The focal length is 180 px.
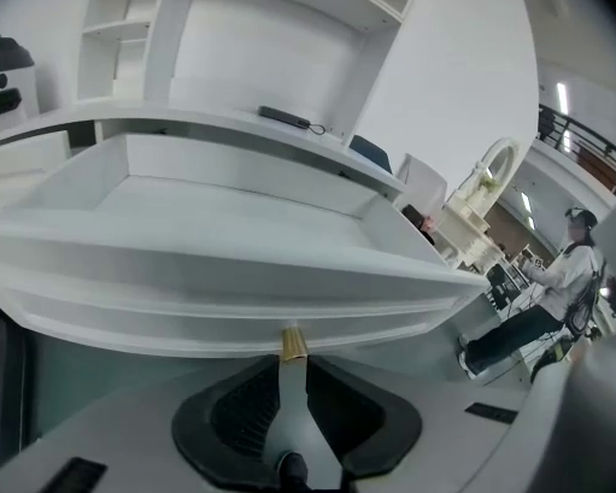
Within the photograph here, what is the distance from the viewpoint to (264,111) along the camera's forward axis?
46.3 centimetres

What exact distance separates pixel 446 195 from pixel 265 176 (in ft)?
5.091

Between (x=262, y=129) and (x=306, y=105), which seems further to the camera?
(x=306, y=105)

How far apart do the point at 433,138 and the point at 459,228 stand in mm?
641

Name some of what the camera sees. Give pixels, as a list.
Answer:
- small brass knob (294, 341)

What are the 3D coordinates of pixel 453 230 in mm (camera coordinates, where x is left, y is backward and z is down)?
(-1062, -1151, -133)

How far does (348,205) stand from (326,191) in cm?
7.4

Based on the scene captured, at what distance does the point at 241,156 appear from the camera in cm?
29.5

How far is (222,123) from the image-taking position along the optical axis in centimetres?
22.0

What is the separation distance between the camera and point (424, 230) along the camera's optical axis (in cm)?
116.3

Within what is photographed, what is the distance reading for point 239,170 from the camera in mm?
312

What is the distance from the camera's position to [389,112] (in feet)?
2.602

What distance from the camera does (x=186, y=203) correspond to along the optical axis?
0.238 m

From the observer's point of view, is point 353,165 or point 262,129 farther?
point 353,165

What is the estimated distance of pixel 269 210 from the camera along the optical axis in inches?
12.33

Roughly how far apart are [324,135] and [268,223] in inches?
20.32

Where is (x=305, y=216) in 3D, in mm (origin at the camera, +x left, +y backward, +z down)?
(4, -353, -59)
